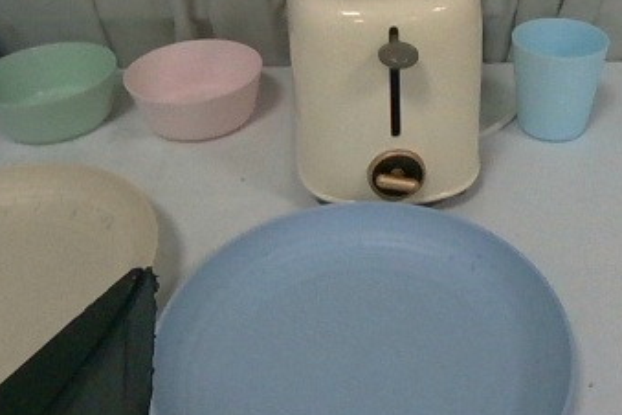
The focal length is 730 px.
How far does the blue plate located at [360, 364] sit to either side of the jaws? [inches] 0.5 to the left
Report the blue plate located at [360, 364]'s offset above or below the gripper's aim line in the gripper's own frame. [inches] 10.1 down
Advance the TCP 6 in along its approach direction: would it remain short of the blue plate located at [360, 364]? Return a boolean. True
